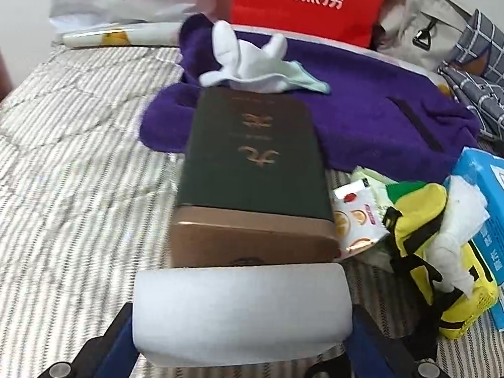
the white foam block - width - 35 mm
